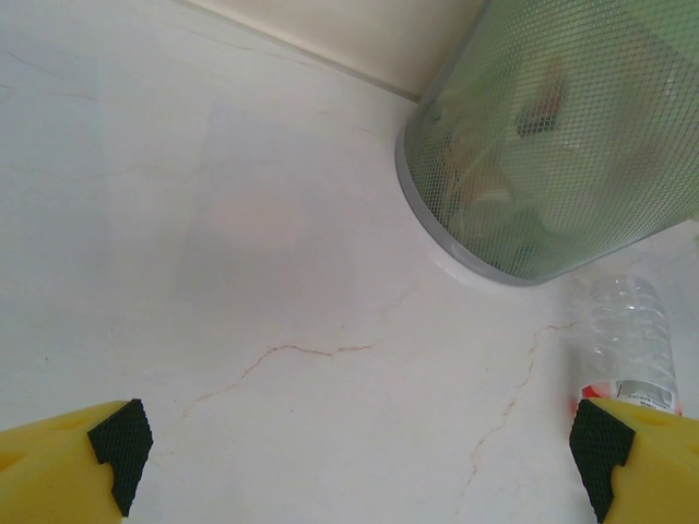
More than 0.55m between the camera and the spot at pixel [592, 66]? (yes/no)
No
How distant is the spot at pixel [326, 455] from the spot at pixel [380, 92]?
0.344m
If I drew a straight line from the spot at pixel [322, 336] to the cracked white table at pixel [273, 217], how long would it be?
0.094m
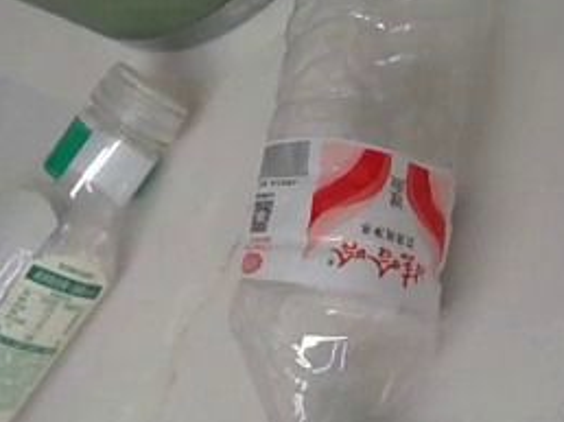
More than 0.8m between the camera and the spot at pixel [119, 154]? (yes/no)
No
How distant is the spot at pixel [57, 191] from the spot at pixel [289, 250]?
0.152m
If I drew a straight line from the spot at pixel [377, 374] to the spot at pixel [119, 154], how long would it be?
0.169m
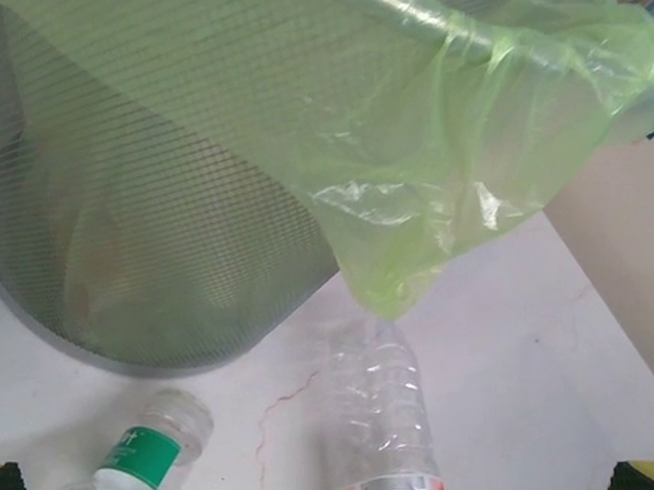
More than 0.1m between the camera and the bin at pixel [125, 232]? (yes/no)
Yes
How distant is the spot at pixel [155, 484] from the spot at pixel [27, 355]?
0.115m
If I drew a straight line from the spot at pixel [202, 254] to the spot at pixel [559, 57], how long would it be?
0.150m
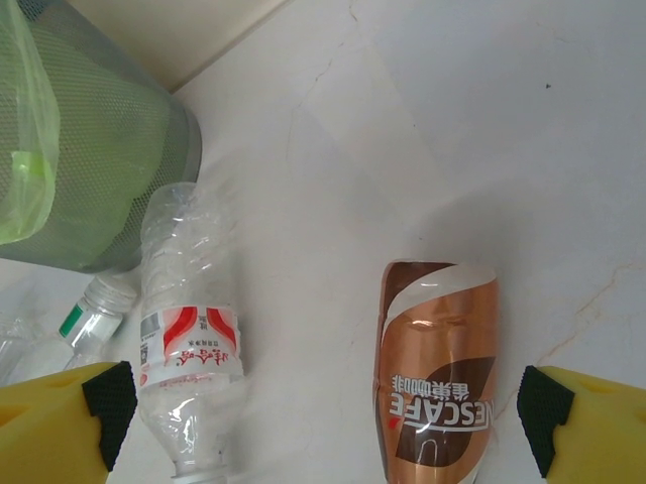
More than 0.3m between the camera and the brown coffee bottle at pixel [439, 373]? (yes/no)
No
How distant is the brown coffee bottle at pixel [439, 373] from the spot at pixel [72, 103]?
0.289m
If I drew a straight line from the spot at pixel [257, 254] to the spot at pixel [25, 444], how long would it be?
0.259m
